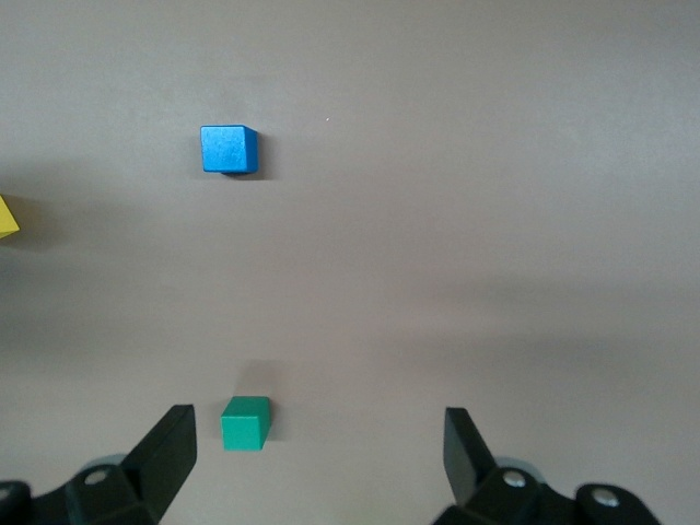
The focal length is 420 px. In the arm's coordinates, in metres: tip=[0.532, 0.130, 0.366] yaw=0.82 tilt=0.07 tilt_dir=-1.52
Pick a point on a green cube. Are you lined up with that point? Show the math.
Green cube: pixel (246, 415)
Going straight down, the gripper lands at: (354, 263)
Offset right in the image ≈ -0.136 m
Offset up in the image ≈ -0.186 m
Image right, in the arm's axes = (cos(yaw), sin(yaw)) = (cos(0.82), sin(0.82)) = (0.682, 0.731)
Image up, in the arm's axes = (-sin(yaw), cos(yaw)) = (-0.731, 0.682)
Move = offset right × image right + offset up × image up = -0.136 × (0.682, 0.731) + (-0.186) × (-0.731, 0.682) = (0.043, -0.226) m
New position = tip + move = (0.532, 0.130) + (0.043, -0.226) = (0.575, -0.096) m
Length of the move = √(0.043² + (-0.226)²) = 0.230 m
Lined up (within 0.02 m)? 0.230 ≥ 0.02, so no
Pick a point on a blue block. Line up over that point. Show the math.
Blue block: pixel (230, 147)
Going straight down, the gripper lands at: (354, 263)
Offset right in the image ≈ -0.131 m
Offset up in the image ≈ 0.138 m
Image right, in the arm's axes = (cos(yaw), sin(yaw)) = (cos(0.82), sin(0.82)) = (0.682, 0.731)
Image up, in the arm's axes = (-sin(yaw), cos(yaw)) = (-0.731, 0.682)
Move = offset right × image right + offset up × image up = -0.131 × (0.682, 0.731) + 0.138 × (-0.731, 0.682) = (-0.190, -0.002) m
New position = tip + move = (0.532, 0.130) + (-0.190, -0.002) = (0.342, 0.128) m
Length of the move = √((-0.190)² + (-0.002)²) = 0.190 m
Lined up to begin with (within 0.02 m)? 0.190 ≥ 0.02, so no
